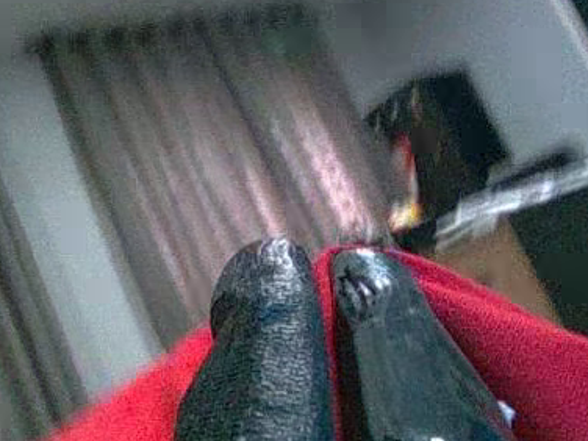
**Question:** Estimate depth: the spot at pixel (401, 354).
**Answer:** 0.067 m

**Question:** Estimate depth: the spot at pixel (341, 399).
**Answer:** 0.068 m

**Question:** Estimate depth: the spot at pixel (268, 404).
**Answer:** 0.059 m

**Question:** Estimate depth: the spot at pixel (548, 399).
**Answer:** 0.086 m

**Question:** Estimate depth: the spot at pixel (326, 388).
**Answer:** 0.063 m

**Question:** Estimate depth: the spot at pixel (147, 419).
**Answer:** 0.095 m

